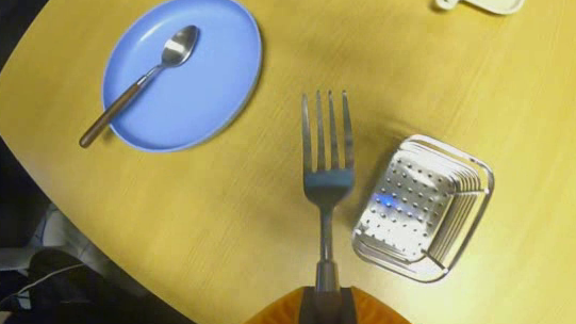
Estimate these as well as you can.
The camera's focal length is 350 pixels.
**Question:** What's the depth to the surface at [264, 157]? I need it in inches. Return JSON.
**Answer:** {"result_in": 13.4}

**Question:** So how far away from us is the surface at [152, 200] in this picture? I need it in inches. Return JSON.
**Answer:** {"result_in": 14.1}

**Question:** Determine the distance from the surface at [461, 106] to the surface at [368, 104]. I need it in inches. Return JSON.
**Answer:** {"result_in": 3.7}

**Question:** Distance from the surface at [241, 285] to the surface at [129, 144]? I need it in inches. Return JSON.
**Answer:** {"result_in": 8.0}

